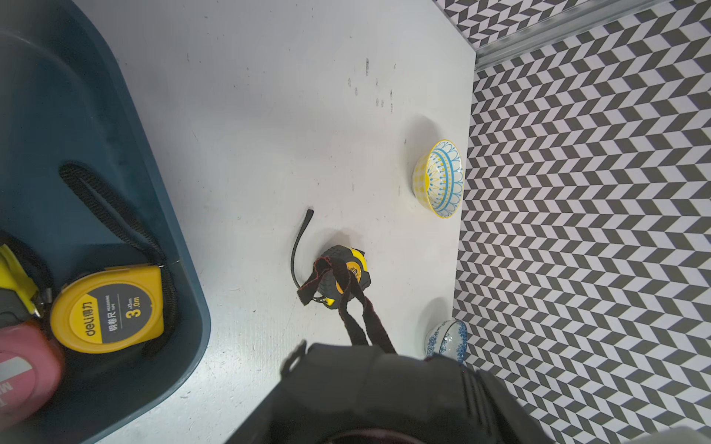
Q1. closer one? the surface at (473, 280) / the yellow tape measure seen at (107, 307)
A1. The yellow tape measure seen at (107, 307) is nearer the lens.

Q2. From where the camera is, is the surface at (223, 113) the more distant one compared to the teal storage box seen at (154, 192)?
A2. yes

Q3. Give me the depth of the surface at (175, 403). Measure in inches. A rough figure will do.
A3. Looks like 10 in.

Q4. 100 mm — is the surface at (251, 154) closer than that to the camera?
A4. no

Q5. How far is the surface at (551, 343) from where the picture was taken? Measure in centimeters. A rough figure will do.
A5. 55 cm, roughly.

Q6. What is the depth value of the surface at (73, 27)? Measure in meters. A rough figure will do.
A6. 0.13 m, roughly.

